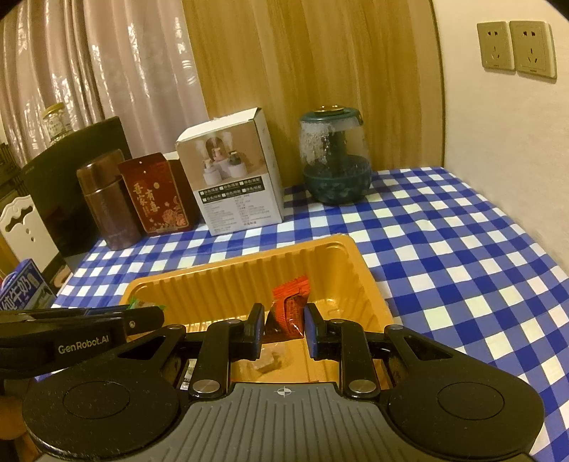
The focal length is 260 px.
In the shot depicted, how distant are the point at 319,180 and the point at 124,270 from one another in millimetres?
386

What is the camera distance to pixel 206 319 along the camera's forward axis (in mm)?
305

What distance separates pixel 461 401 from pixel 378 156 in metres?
0.567

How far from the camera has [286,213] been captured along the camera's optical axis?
480mm

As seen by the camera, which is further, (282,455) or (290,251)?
(290,251)

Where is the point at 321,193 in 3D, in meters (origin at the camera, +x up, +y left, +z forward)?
(0.092, -0.066, 0.460)

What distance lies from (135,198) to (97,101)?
121.6 centimetres

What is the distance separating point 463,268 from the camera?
285 millimetres

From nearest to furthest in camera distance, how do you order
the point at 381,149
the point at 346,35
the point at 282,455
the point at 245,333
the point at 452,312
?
the point at 282,455 → the point at 245,333 → the point at 452,312 → the point at 346,35 → the point at 381,149

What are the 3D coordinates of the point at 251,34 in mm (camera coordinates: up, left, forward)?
(395, 61, 380)

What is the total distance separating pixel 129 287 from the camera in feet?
0.941

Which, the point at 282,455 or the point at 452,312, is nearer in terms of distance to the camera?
the point at 282,455

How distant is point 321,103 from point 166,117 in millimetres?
1101

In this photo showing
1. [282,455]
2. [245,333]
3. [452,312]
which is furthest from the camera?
[452,312]

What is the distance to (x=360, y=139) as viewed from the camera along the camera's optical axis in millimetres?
403

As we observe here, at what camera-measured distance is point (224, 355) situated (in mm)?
72

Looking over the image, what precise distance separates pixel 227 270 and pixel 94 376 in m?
0.233

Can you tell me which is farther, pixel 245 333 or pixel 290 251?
pixel 290 251

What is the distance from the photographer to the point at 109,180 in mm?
433

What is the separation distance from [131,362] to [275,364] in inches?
7.90

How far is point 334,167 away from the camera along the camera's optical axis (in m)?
0.418

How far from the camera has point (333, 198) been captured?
0.451 m

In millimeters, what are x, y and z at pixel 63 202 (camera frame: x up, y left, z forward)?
(136, 699, 623)
